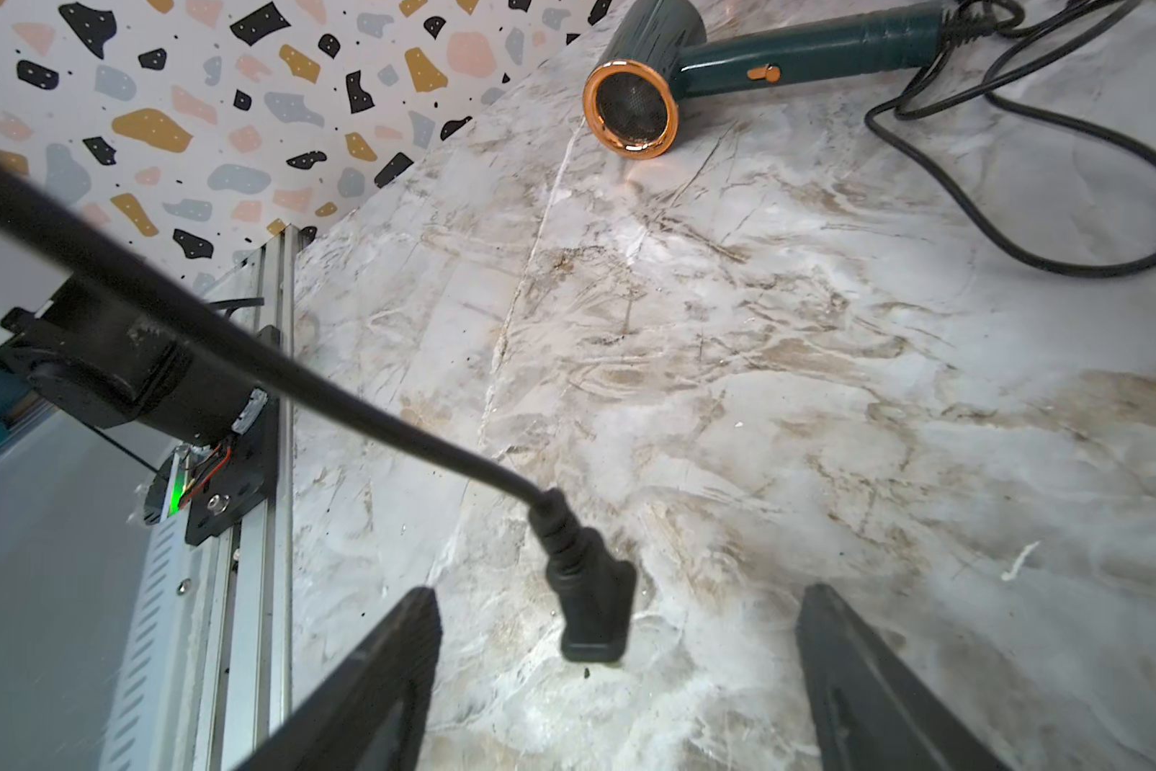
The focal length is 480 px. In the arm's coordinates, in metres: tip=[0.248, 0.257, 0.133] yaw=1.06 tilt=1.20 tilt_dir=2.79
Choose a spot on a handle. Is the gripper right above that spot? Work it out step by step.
Handle: at (892, 39)
Where the gripper would land: (741, 692)
Error right in the image ~ 0.147 m
Error up in the image ~ 0.299 m
Image right, in the arm's axes = (cos(yaw), sin(yaw)) = (cos(1.06), sin(1.06)) = (0.489, 0.872)
Image up, in the arm's axes = (-sin(yaw), cos(yaw)) = (-0.872, 0.489)
Move = error right * image right + error up * image up = 0.147 * (0.489, 0.872) + 0.299 * (-0.872, 0.489) = (-0.189, 0.274) m
Target = tip + move = (0.248, 0.257) + (-0.189, 0.274) = (0.059, 0.531) m
Distance to move = sqrt((-0.189)**2 + 0.274**2) = 0.333 m
Lined up (within 0.02 m)? 0.333 >= 0.02, so no
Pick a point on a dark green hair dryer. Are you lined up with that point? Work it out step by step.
Dark green hair dryer: at (661, 66)
Where the gripper would land: (741, 692)
Error right in the image ~ 0.008 m, ignoring height (the point only appears left of the landing spot because of the viewpoint)
Error up in the image ~ 0.332 m
Image right, in the arm's axes = (cos(yaw), sin(yaw)) = (cos(1.06), sin(1.06)) = (0.489, 0.872)
Image up, in the arm's axes = (-sin(yaw), cos(yaw)) = (-0.872, 0.489)
Move = error right * image right + error up * image up = 0.008 * (0.489, 0.872) + 0.332 * (-0.872, 0.489) = (-0.286, 0.169) m
Target = tip + move = (0.248, 0.257) + (-0.286, 0.169) = (-0.038, 0.426) m
Distance to move = sqrt((-0.286)**2 + 0.169**2) = 0.332 m
Lined up (within 0.02 m)? 0.332 >= 0.02, so no
